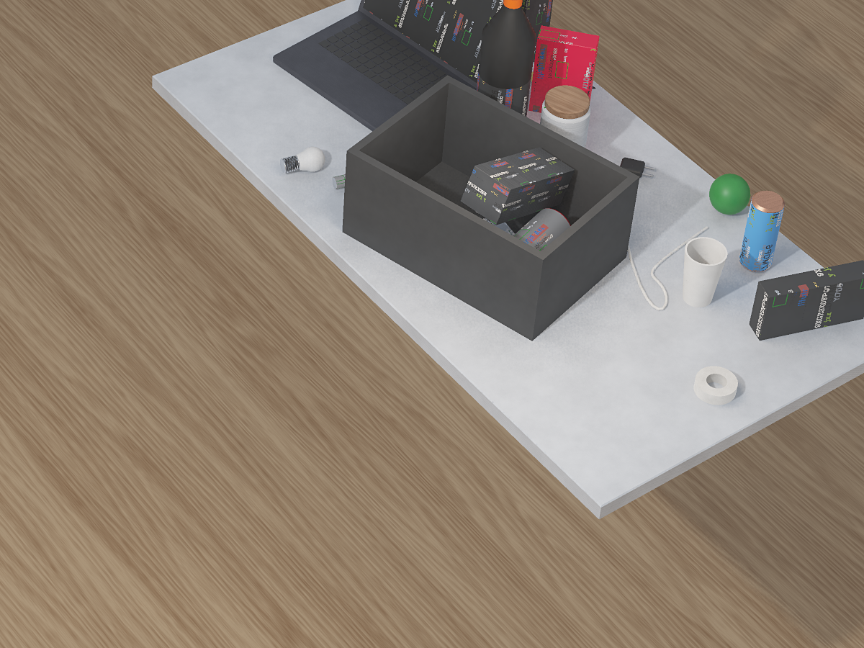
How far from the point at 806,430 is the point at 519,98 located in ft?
3.662

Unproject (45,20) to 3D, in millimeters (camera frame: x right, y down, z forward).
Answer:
(-884, -693, 5471)

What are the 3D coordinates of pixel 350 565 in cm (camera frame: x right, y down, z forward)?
(-14.9, 43.9, 435.8)

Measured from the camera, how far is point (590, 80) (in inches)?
159.50

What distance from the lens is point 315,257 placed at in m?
4.952

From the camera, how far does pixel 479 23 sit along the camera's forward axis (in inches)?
161.63

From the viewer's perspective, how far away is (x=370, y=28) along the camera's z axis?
13.915 feet

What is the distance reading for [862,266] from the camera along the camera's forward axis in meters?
3.748

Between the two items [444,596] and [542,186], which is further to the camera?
[444,596]

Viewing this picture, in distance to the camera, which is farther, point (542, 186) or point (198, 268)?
point (198, 268)

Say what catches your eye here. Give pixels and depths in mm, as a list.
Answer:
- bulb (304, 160): 3938 mm
- laptop (391, 54): 4191 mm

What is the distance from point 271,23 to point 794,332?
2.116 meters

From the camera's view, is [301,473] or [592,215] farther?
[301,473]

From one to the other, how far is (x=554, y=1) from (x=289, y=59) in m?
1.616

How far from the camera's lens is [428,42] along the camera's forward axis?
4.188 metres

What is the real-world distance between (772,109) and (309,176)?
1.768 metres

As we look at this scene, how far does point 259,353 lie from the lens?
4738mm

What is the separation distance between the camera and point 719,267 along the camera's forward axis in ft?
12.237
